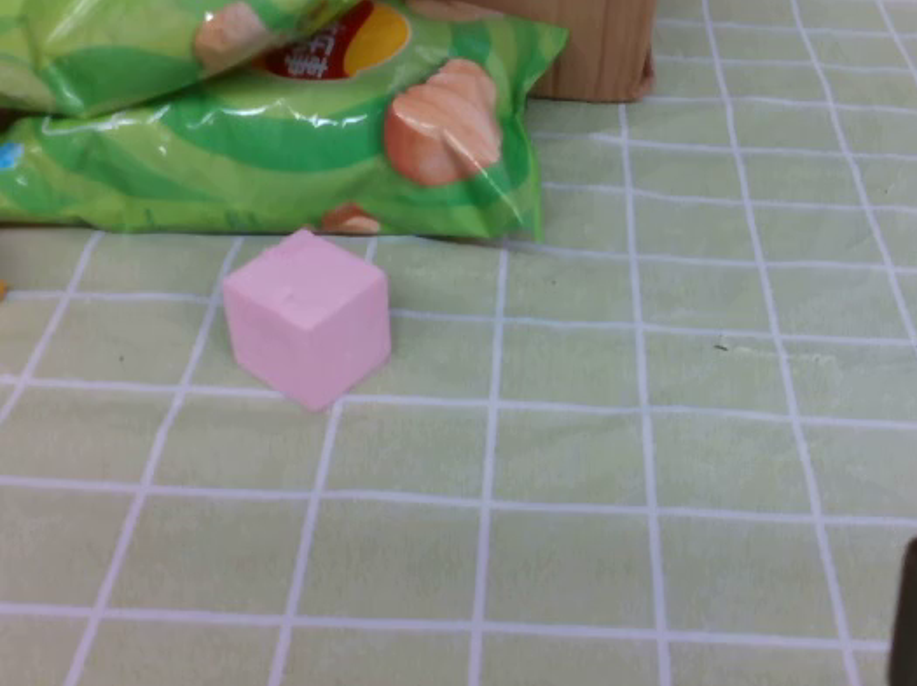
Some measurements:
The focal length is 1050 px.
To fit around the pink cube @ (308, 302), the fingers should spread 2.1 inches.
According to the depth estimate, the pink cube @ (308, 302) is 12.2 inches from the camera.
